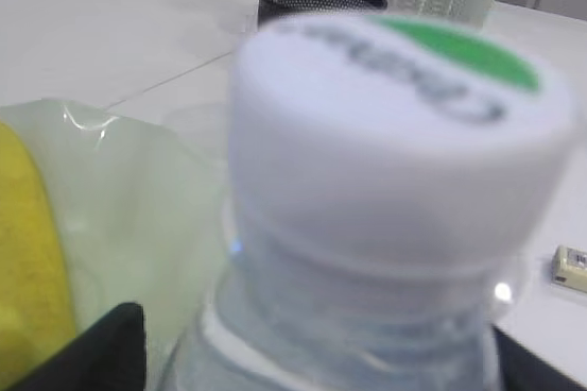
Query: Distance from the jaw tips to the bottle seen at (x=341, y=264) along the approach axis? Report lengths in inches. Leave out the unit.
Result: 6.3
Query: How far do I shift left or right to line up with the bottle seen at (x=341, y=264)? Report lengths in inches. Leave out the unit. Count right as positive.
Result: 1.2
